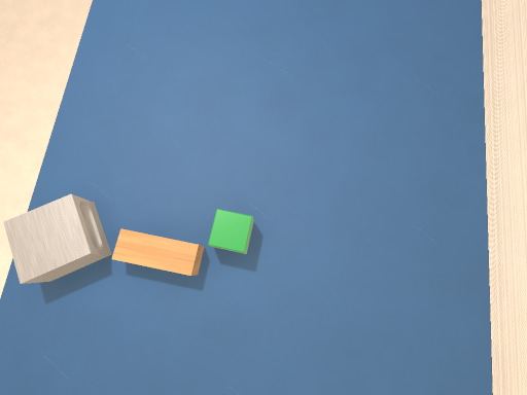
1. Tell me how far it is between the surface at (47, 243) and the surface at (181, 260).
around 5.6 inches
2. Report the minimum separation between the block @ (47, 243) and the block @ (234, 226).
around 4.9 inches
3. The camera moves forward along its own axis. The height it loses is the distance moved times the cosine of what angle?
around 13°
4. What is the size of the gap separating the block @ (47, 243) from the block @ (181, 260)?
around 0.7 inches
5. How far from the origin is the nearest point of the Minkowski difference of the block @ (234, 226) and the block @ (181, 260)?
around 0.4 inches
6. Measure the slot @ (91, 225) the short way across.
around 0.9 inches
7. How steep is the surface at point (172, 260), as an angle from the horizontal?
around 0°
